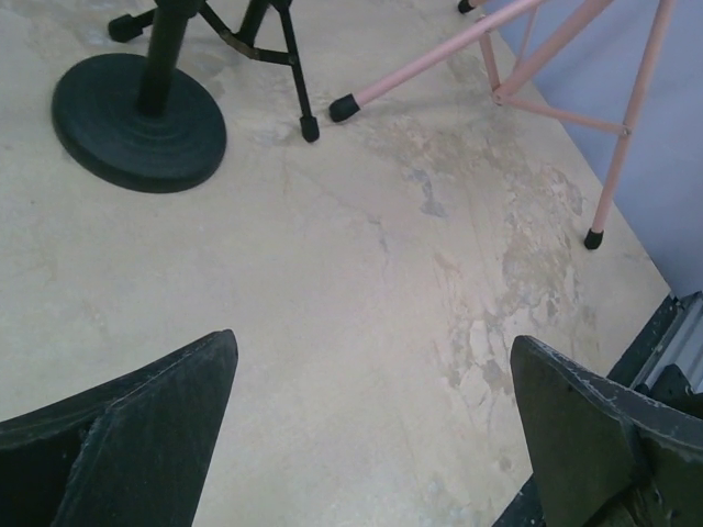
Seen from the camera, the round-base mic stand at 138,121 lies at a depth of 12 inches.
From the end effector fingertips to the thin black tripod at 126,27 it is 13 inches.
Measured against the claw, the round-base mic stand at 138,121 lies left.
